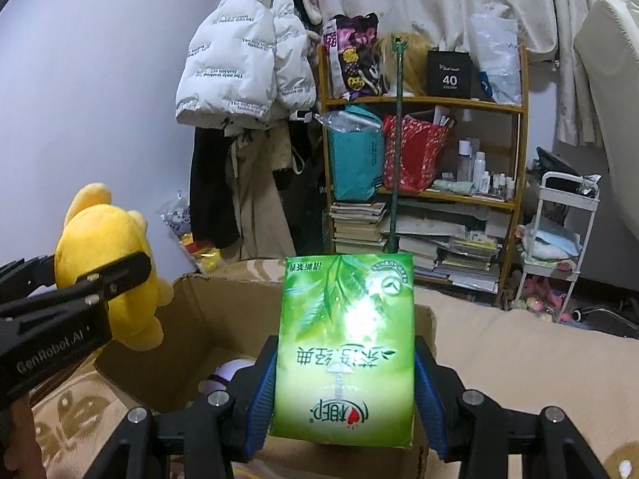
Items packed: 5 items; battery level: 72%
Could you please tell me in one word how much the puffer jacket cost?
Unknown
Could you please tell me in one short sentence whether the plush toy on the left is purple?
No, the plush toy is yellow.
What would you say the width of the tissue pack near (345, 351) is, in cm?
Somewhere near 5.1 cm.
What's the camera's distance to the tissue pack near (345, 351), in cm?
Estimated at 9.9 cm.
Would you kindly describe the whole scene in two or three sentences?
Grippers hold a green package and a yellow plush toy near an open cardboard box on a patterned beige bed cover. Behind them, clothes hang on the wall next to a shelf filled with bags, bottles, books and papers. A small white cart stands to the right of the shelf.
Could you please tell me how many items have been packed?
5 items
